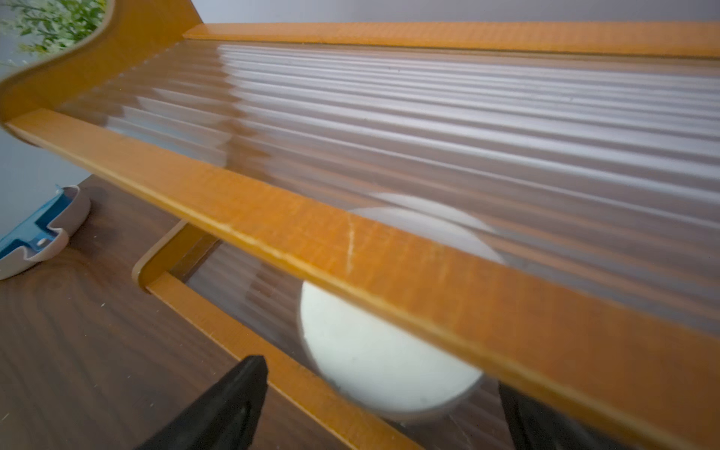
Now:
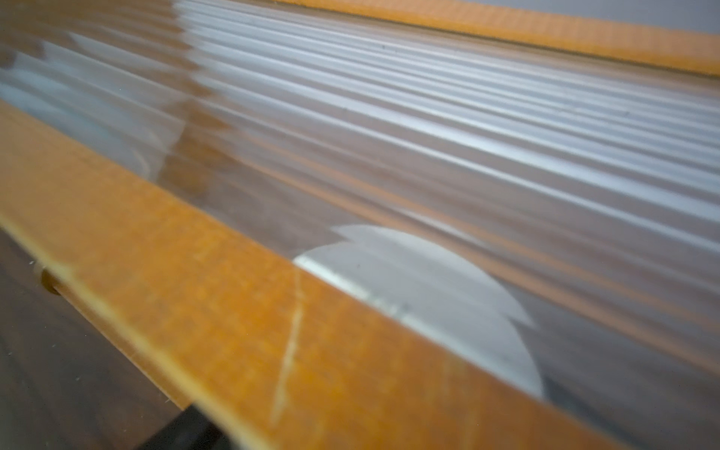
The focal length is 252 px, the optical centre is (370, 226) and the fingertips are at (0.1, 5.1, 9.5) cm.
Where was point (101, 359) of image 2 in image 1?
[168, 386]
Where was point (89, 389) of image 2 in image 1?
[162, 412]
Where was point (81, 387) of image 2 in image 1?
[155, 411]
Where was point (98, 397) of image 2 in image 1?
[169, 420]
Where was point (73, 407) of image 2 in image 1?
[151, 429]
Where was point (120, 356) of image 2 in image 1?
[183, 382]
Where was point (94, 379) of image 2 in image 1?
[166, 405]
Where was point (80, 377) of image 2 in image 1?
[154, 403]
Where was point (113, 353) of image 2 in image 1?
[177, 379]
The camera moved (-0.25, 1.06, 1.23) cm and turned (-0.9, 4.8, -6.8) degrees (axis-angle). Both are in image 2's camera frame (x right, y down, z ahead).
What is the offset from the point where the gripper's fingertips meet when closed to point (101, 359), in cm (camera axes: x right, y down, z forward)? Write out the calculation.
In image 1: (168, 386)
Lens distortion: small
Without the rotation = (168, 386) rotated by (0.9, -4.8, 6.8) degrees = (114, 365)
Disparity in x = 114 - 101 = 13 px
Pixels from centre = 114 - 370 = -256 px
Depth = (focal length * move right - pixels from centre * move ahead) / disparity = (252 * (-0.25) - (-256) * 1.23) / 13 = (-63 - (-314.88)) / 13 = 251.88 / 13 = 19.4 cm
Right of the camera: about -20.9 cm
Down from the camera: about 9.5 cm
Offset = (right, down, depth) - fingertips = (-20.9, 9.5, 19.4) - (0.1, 5.1, 9.5) = (-21.0, 4.4, 9.9) cm
If I closed now, would that point be between the fingertips? no
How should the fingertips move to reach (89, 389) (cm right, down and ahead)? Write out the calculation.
In image 1: (162, 412)
Lens distortion: small
Without the rotation = (162, 412) rotated by (0.9, -4.8, 6.8) degrees = (104, 392)
Disparity in x = 104 - 89 = 15 px
Pixels from centre = 104 - 370 = -266 px
Depth = (focal length * move right - pixels from centre * move ahead) / disparity = (252 * (-0.25) - (-266) * 1.23) / 15 = (-63 - (-327.18)) / 15 = 264.18 / 15 = 17.6 cm
Right of the camera: about -19.7 cm
Down from the camera: about 10.6 cm
Offset = (right, down, depth) - fingertips = (-19.7, 10.6, 17.6) - (0.1, 5.1, 9.5) = (-19.8, 5.5, 8.1) cm
If I closed now, would that point be between the fingertips? no
